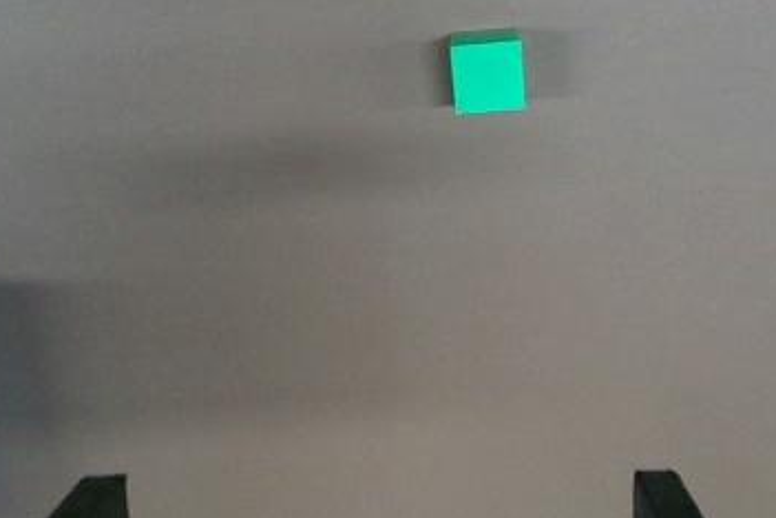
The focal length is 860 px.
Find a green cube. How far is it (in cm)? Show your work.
Pixel: (489, 78)
Edges: (485, 32), (490, 112)
Apparent size = sqrt((490 - 485)^2 + (112 - 32)^2) = 80 px
Real size ≈ 4.0 cm
Distance = focal length * real size / apparent size = 860 * 4.0 / 80 = 43.0 cm
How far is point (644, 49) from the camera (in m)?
0.450
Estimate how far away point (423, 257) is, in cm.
49.7
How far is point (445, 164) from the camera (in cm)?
47.6
